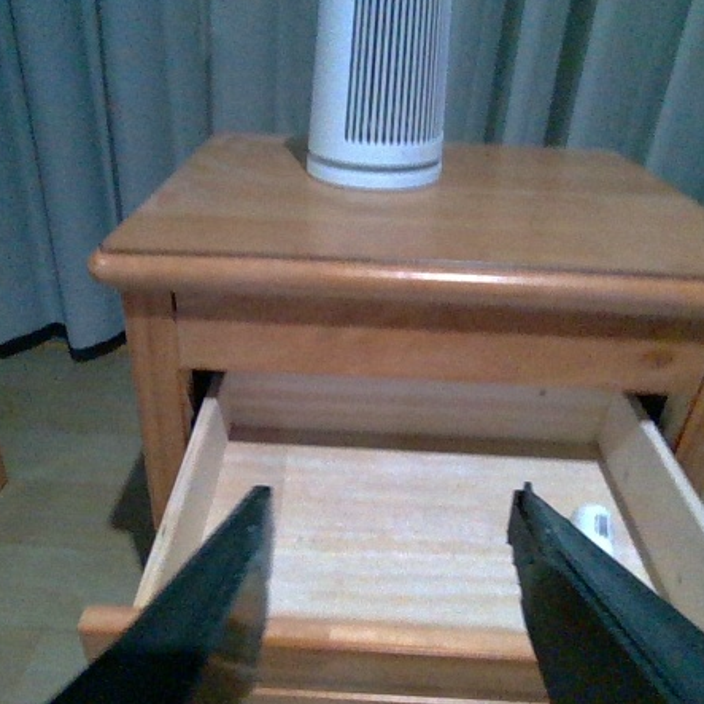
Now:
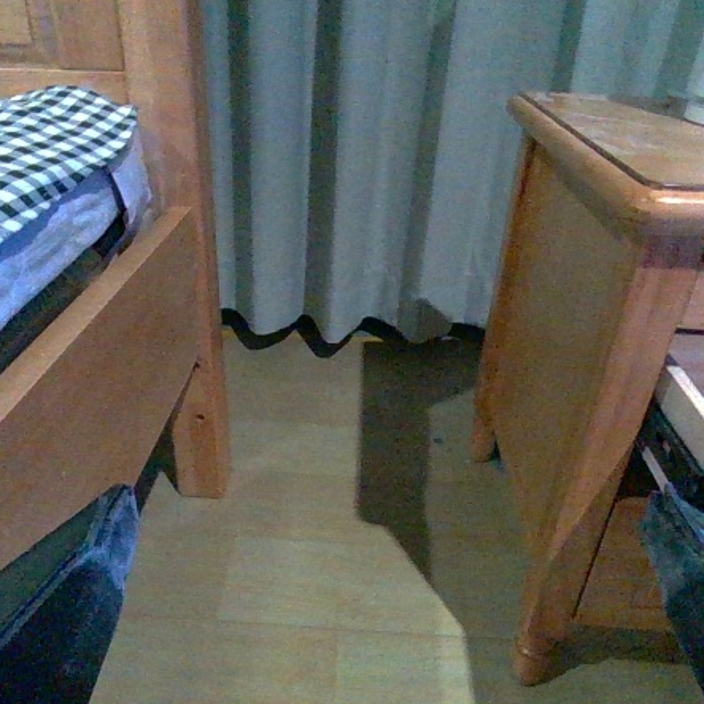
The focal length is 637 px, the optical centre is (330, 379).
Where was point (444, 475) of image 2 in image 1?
hidden
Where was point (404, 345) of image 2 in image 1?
hidden
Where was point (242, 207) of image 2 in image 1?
hidden
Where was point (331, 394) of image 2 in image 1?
hidden
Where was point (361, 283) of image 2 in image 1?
hidden
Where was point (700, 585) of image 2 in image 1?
on the gripper
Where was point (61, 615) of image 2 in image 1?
on the gripper
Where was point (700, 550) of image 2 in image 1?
on the gripper
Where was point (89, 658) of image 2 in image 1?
on the gripper
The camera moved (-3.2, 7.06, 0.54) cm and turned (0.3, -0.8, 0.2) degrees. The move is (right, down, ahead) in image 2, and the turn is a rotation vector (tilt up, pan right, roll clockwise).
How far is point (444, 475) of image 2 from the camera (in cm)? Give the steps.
Match in image 1: hidden, so can't triangulate
Depth by eye ≈ 89.7 cm
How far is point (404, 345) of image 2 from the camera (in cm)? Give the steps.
Match in image 1: hidden, so can't triangulate
Depth by eye ≈ 123.6 cm
